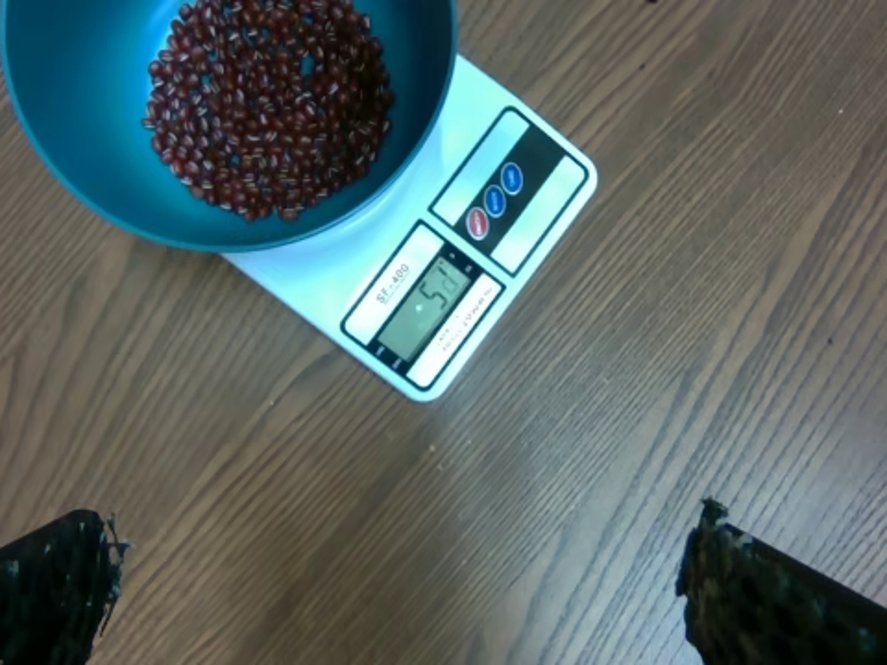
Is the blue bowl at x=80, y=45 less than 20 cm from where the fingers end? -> no
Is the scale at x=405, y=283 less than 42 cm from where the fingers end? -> yes
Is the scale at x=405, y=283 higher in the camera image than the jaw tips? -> yes
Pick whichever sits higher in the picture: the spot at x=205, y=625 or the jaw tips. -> the jaw tips
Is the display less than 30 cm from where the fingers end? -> yes
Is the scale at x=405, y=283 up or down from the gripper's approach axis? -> down
